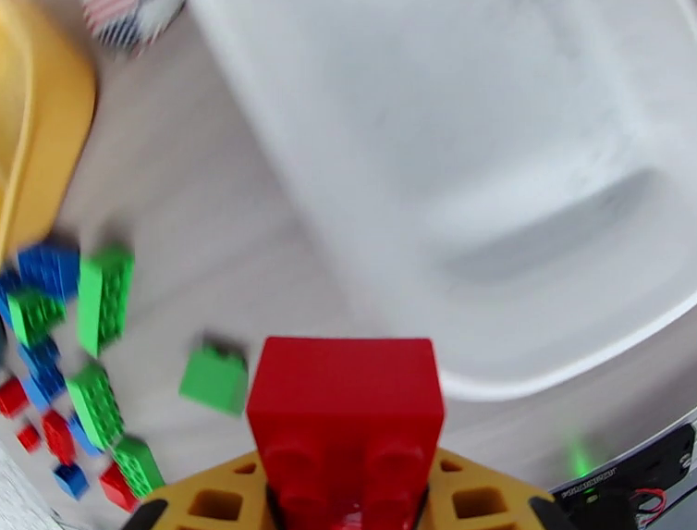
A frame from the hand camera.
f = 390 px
How far is the surface at (250, 94) from me, looking through this camera?
A: 18.1 centimetres B: 10.4 centimetres
B
Which is at less depth: the surface at (84, 481) or the surface at (39, 387)?
A: the surface at (39, 387) B: the surface at (84, 481)
A
What distance separates the surface at (652, 430) from the camera?
A: 26.0 centimetres B: 12.4 centimetres C: 18.0 centimetres
C
